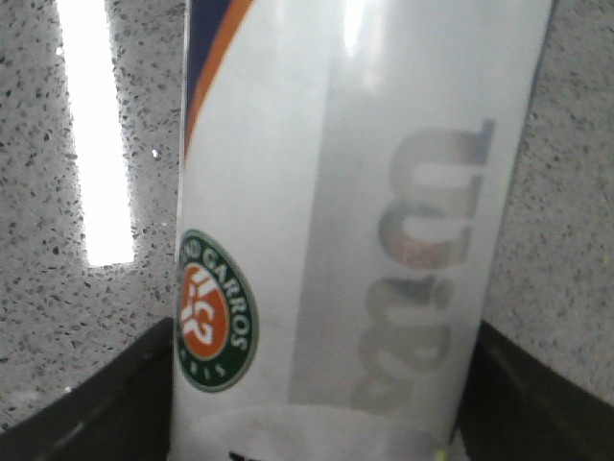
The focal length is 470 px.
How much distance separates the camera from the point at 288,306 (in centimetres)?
7.2

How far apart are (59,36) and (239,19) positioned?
135mm

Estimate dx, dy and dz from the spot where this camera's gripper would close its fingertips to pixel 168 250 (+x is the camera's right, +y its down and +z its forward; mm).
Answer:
(-55, -20, 64)

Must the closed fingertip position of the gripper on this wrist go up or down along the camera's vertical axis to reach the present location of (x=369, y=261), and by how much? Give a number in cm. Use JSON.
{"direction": "up", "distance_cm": 2.6}

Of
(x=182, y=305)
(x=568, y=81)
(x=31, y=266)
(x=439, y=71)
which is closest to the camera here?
(x=439, y=71)

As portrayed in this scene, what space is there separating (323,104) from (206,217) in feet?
0.086

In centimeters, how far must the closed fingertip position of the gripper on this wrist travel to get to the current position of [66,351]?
11.0

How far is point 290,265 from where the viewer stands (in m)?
0.070

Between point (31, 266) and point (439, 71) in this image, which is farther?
point (31, 266)

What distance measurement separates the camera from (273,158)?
0.225 feet

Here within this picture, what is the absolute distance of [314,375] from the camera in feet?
0.240

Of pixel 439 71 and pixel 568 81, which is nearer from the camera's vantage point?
pixel 439 71

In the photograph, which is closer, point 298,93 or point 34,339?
point 298,93

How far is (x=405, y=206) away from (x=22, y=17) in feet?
0.547

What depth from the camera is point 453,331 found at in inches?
3.08

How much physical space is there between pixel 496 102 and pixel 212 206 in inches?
1.79

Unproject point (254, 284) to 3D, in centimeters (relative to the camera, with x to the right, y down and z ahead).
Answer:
(-0.9, 1.0, 7.3)

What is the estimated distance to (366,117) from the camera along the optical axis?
0.213ft

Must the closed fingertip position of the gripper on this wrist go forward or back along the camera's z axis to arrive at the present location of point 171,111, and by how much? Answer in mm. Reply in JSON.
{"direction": "forward", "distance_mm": 61}

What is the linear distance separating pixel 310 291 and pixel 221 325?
1.7 centimetres

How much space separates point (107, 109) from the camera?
17.4cm

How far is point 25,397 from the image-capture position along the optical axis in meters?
0.174

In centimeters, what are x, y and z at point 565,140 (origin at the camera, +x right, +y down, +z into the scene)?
(11.4, -3.6, 21.2)

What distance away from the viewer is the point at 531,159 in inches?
8.26

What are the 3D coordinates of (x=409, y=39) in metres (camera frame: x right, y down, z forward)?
(0.013, -0.024, 0.063)

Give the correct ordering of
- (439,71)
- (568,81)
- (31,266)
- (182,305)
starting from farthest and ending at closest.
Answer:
(568,81), (31,266), (182,305), (439,71)
